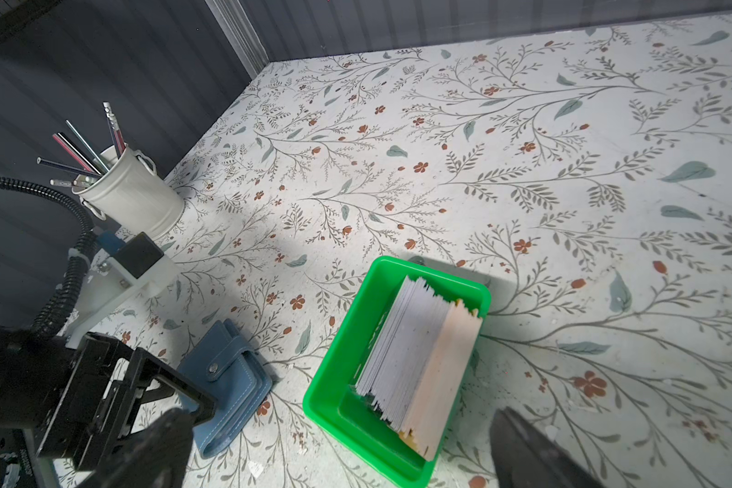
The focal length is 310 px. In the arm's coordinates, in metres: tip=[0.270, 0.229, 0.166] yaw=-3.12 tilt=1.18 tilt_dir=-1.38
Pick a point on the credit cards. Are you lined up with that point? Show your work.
Credit cards: pixel (417, 362)
Where the gripper would land if lowered vertically: (414, 468)
Error right in the image ≈ 0.013 m
Error up in the image ≈ 0.053 m
Image right, in the arm's axes = (cos(yaw), sin(yaw)) = (cos(-3.12), sin(-3.12)) = (-1.000, -0.022)
Image up, in the arm's axes = (-sin(yaw), cos(yaw)) = (0.022, -1.000)
Move = error right × image right + error up × image up = 0.013 × (-1.000, -0.022) + 0.053 × (0.022, -1.000) = (-0.012, -0.053) m
Target = tip + move = (0.270, 0.229) + (-0.012, -0.053) = (0.258, 0.176) m
Length of the move = √((-0.012)² + (-0.053)²) = 0.054 m
Lined up (within 0.02 m)? 0.054 ≥ 0.02, so no
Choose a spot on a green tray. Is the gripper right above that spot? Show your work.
Green tray: pixel (324, 380)
Where the gripper would land if lowered vertically: (414, 468)
Error right in the image ≈ -0.058 m
Error up in the image ≈ 0.053 m
Image right, in the arm's axes = (cos(yaw), sin(yaw)) = (cos(-3.12), sin(-3.12)) = (-1.000, -0.022)
Image up, in the arm's axes = (-sin(yaw), cos(yaw)) = (0.022, -1.000)
Move = error right × image right + error up × image up = -0.058 × (-1.000, -0.022) + 0.053 × (0.022, -1.000) = (0.059, -0.052) m
Target = tip + move = (0.270, 0.229) + (0.059, -0.052) = (0.329, 0.177) m
Length of the move = √(0.059² + (-0.052)²) = 0.079 m
Lined up (within 0.02 m)? 0.079 ≥ 0.02, so no
